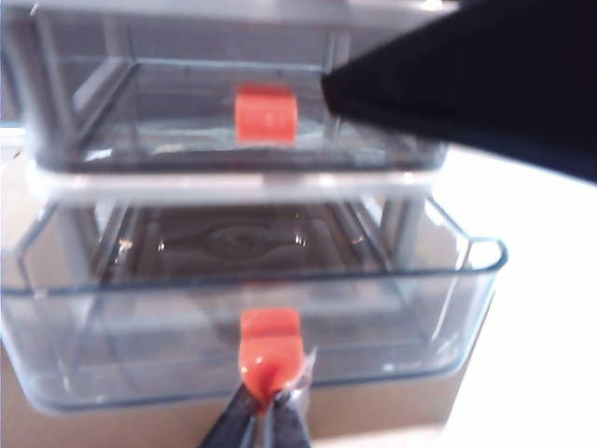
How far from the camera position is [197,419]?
192 millimetres

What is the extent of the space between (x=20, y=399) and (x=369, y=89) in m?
0.18

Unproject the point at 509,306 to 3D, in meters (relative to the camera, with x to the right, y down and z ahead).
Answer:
(0.155, 0.062, 0.324)

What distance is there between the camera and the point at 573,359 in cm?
27.8

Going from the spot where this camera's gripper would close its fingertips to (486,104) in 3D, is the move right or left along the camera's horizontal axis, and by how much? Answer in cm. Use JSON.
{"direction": "right", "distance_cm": 4.7}

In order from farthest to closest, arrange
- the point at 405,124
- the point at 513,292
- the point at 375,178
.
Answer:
the point at 513,292
the point at 375,178
the point at 405,124

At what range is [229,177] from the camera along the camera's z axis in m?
0.13

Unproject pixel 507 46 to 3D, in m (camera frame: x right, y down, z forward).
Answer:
(0.038, -0.034, 0.081)

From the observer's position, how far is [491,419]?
9.21 inches

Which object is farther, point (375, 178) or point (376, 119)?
point (375, 178)

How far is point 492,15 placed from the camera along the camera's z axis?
8.1 centimetres

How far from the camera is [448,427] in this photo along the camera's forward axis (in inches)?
8.93

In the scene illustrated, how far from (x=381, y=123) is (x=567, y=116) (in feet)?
0.13

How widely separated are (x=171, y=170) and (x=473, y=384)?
22.0cm

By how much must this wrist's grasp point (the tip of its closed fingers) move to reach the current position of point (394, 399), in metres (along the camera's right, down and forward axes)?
(0.052, 0.046, 0.111)

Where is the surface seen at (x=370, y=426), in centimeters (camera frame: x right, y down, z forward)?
(3.2, 10.0, 21.3)

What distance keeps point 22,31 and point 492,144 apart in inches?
4.63

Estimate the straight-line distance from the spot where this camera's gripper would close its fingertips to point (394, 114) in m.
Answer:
0.07

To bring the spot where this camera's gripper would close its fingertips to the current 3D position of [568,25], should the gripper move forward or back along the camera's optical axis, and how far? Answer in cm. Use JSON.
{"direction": "back", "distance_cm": 2.3}

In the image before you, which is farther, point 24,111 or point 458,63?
point 24,111

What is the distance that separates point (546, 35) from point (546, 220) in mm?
443

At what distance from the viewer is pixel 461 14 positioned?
3.33 inches

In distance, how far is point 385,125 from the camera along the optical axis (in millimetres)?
106

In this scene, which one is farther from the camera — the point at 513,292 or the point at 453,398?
the point at 513,292

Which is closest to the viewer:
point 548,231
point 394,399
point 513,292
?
point 394,399

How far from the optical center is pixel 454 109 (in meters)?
0.09

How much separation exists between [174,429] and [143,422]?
0.01 meters
